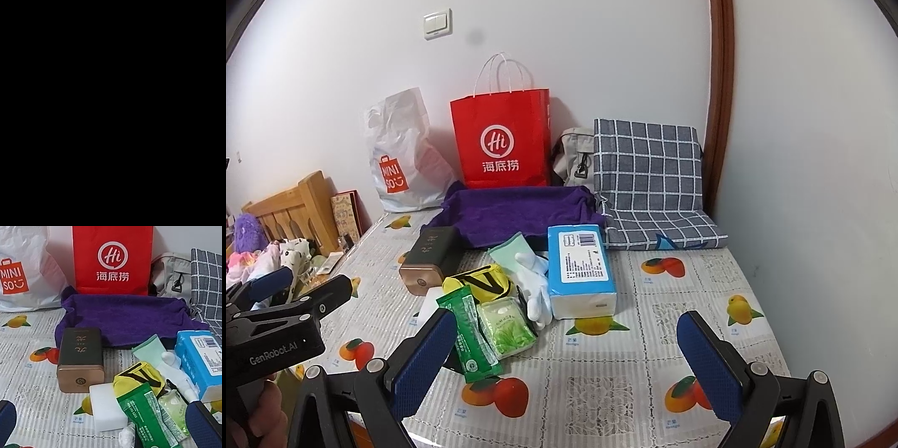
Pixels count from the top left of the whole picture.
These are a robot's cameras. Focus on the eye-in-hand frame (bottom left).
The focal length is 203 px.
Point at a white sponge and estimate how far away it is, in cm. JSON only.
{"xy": [106, 407], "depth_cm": 30.0}
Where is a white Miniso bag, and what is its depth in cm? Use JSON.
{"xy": [16, 261], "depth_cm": 45.4}
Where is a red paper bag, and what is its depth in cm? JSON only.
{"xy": [113, 254], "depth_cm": 53.7}
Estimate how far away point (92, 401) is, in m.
0.31
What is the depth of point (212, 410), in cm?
32.6
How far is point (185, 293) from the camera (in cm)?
58.2
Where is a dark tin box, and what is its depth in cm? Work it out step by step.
Position in the image: (80, 359)
Edge pixels: (58, 360), (103, 360)
Span in the image = 103 - 58 = 45 px
Actual span: about 7.9 cm
Depth = focal length * actual span / span in the image = 203 * 7.9 / 45 = 35.6 cm
